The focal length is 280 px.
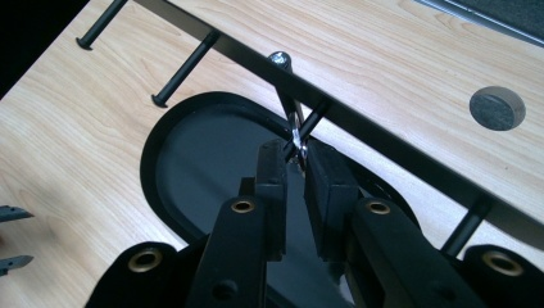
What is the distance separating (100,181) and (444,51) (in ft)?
1.39

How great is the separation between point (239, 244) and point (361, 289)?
35mm

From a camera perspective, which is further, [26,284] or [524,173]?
[26,284]

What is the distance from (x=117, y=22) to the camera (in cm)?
39.9

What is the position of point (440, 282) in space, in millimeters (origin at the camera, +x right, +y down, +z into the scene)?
(31, 23, 50)

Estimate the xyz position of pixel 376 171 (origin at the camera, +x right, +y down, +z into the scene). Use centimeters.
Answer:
(10.8, 1.7, 28.5)

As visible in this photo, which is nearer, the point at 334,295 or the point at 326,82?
the point at 334,295

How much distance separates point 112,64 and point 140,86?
62mm

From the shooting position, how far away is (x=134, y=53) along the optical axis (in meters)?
0.38

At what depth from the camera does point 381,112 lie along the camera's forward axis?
300 mm

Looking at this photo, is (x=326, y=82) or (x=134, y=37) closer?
(x=326, y=82)

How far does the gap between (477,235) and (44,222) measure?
0.47 metres

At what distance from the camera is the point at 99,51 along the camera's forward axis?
1.280ft

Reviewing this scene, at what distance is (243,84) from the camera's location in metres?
0.34

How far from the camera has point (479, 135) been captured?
27.8cm

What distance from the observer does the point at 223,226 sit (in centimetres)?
6.6

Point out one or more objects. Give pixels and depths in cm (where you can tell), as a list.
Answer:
- round grey grommet (498, 108): 28.2 cm
- bar (385, 137): 9.9 cm
- small metal ring (295, 137)

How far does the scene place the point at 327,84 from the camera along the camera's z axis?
0.32 metres
